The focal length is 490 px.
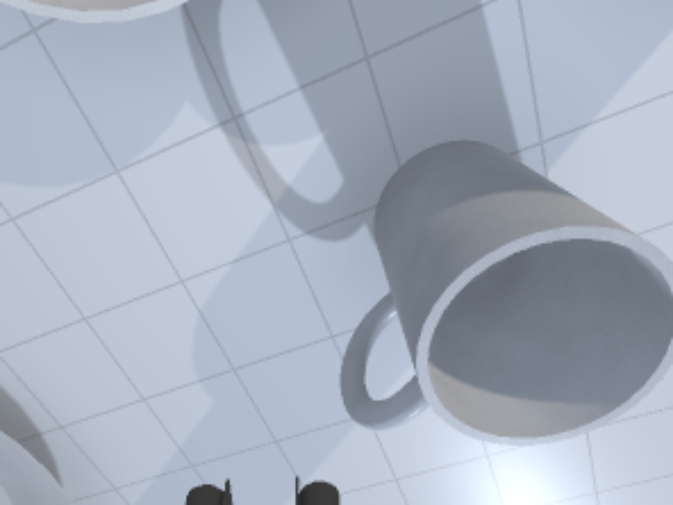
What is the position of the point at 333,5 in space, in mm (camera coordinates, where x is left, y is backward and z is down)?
(3, -187, -84)

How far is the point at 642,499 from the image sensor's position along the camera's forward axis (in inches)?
11.53

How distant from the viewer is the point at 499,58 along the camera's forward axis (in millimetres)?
197

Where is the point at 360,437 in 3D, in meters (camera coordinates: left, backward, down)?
(-0.012, -0.265, 0.105)

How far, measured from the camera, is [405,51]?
0.19m

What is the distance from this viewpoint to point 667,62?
0.659ft

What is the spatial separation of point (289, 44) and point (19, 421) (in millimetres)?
240

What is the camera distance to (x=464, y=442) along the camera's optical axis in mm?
269

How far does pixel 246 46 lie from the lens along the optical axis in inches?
7.46

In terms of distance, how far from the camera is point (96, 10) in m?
0.15

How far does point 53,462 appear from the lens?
26.2cm
